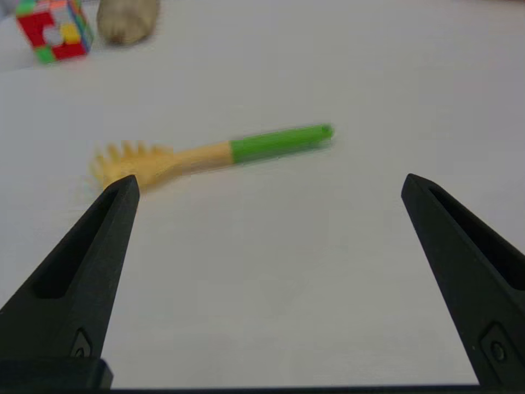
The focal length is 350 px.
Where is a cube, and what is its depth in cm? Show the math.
Position in the image: (52, 22)
Edge pixels: (24, 33), (86, 20)
Size in the image = √((86 - 24)² + (33 - 20)²) = 63 px
Actual size ≈ 6.8 cm
Distance from the camera = focal length · actual size / size in the image = 350 · 6.8 / 63 = 37.8 cm
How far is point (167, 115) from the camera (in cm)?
31.4
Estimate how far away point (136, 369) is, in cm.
17.4
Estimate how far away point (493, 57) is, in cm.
32.0
